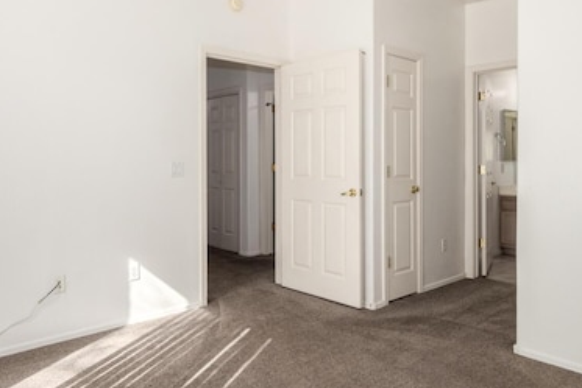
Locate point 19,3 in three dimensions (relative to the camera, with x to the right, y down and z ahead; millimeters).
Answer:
(-1616, -1132, 2685)

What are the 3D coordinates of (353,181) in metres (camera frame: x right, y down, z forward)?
(0.47, -0.11, 3.83)

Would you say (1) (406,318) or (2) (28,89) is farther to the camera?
(1) (406,318)

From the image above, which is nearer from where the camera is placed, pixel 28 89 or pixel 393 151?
pixel 28 89

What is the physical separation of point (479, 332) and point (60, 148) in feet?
9.75

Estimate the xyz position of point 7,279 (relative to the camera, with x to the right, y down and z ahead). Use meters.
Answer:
(-1.67, 0.50, 2.75)

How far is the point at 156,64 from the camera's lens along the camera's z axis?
3373mm

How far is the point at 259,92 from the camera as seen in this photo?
5.59 meters

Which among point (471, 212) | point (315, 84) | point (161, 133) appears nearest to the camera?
point (161, 133)

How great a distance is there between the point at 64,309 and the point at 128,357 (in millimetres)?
559

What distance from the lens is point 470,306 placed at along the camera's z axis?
4.00 meters

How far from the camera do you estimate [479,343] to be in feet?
10.6

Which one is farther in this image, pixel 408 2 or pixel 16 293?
pixel 408 2

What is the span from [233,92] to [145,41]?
250 cm

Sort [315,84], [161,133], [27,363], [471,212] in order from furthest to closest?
[471,212] → [315,84] → [161,133] → [27,363]

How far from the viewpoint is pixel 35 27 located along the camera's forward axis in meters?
2.75

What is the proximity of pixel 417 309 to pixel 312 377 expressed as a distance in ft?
4.86

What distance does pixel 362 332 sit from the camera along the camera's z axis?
3365 millimetres

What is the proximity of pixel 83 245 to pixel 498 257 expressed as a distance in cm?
472

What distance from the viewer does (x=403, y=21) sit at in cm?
400

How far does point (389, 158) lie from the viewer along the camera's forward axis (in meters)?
3.95

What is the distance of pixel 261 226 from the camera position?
5762 millimetres

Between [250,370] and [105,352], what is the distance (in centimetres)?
89
